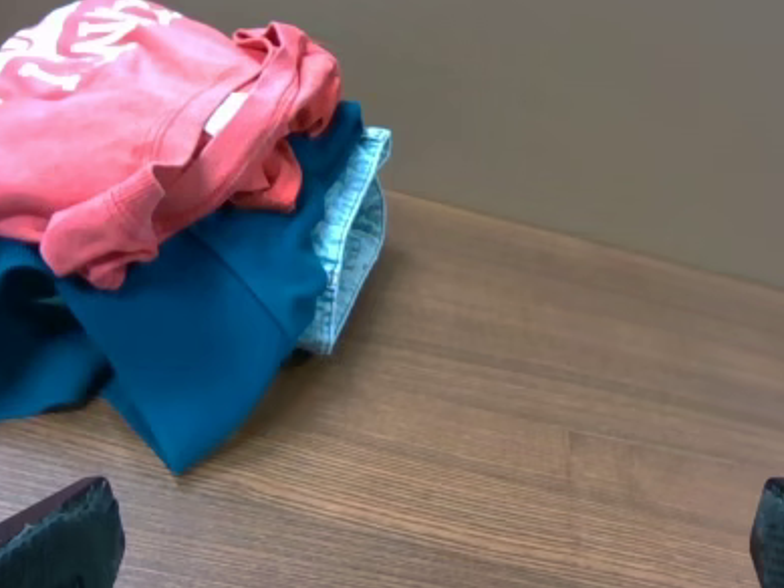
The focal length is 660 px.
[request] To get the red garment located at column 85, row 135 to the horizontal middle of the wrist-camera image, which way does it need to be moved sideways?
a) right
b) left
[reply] a
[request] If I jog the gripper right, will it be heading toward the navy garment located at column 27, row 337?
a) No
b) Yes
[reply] a
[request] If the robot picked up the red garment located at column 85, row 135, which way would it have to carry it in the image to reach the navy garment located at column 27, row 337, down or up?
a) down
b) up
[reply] a
